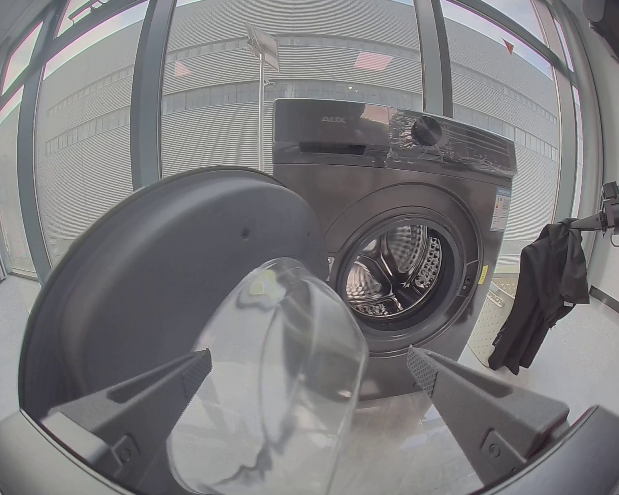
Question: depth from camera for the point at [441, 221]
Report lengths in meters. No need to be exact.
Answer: 0.42 m

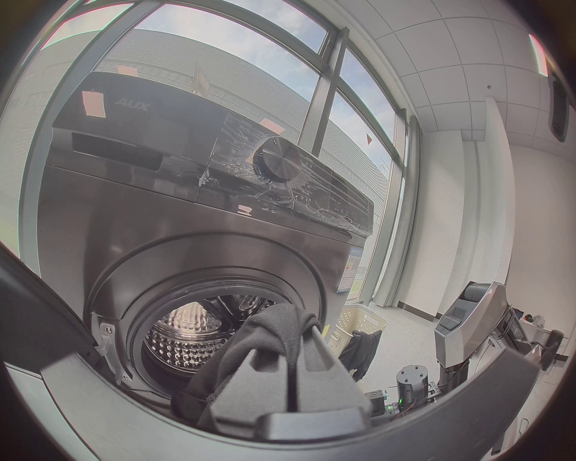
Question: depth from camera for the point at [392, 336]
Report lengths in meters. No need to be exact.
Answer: 1.10 m

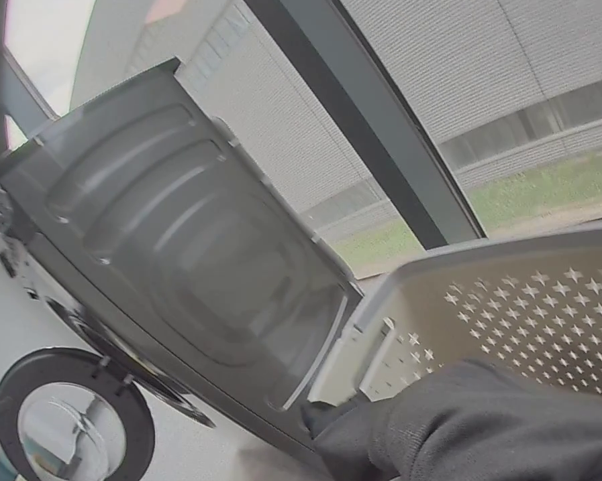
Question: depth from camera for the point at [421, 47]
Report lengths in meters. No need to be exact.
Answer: 0.64 m

